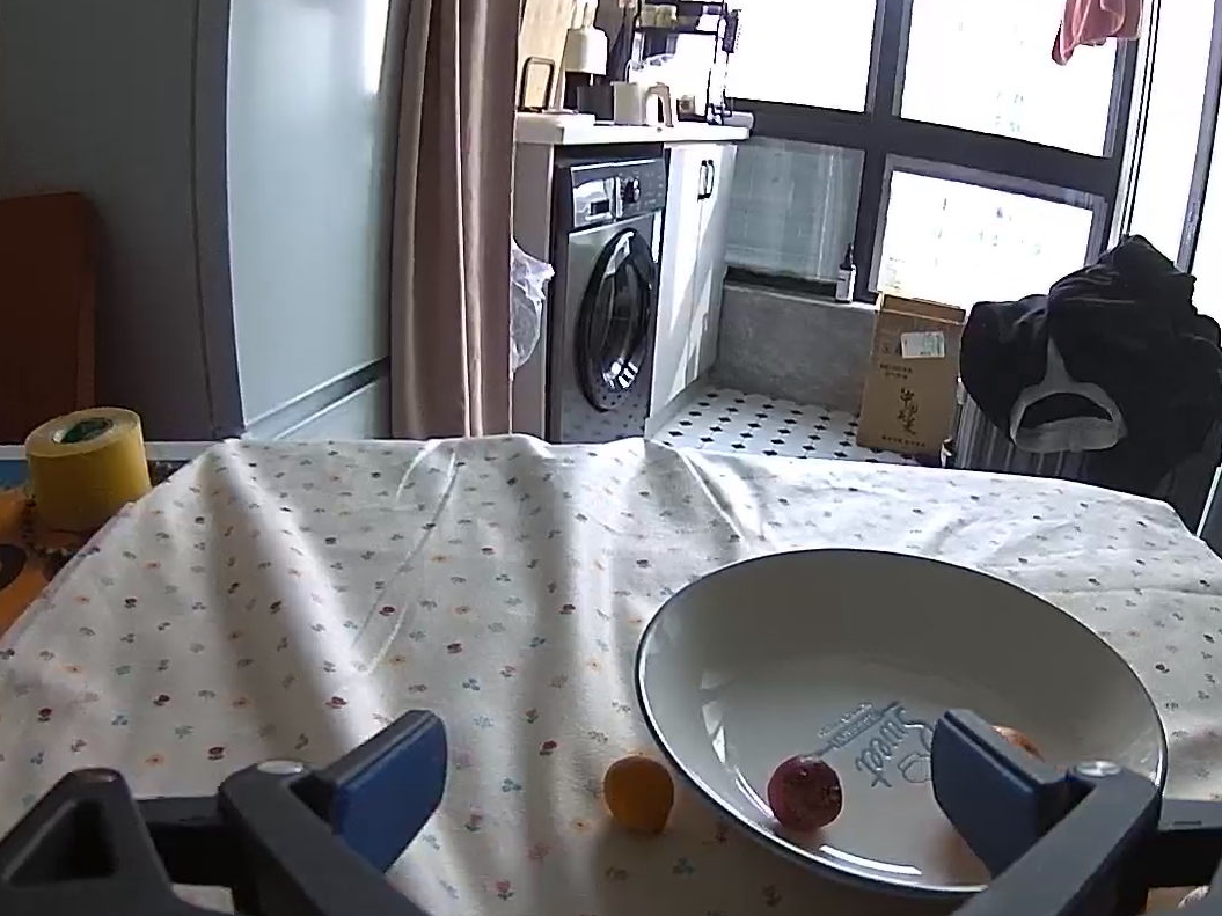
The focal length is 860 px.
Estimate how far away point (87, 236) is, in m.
0.838
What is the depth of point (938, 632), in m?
0.386
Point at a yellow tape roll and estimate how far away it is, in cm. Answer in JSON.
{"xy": [86, 473], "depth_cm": 41.7}
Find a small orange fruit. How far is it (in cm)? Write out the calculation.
Pixel: (639, 793)
Opposite edges: (602, 795), (673, 795)
Apparent size = 673 - 602 = 71 px
Physical size ≈ 2.5 cm
Distance = focal length · physical size / apparent size = 860 · 2.5 / 71 = 30.3 cm
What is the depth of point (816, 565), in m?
0.400
